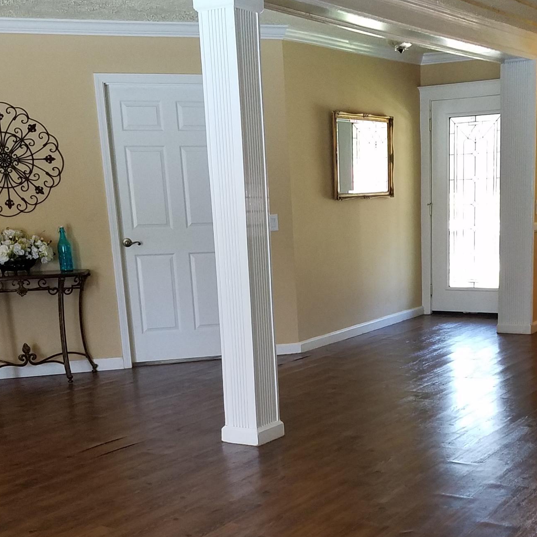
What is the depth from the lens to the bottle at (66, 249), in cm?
653.5
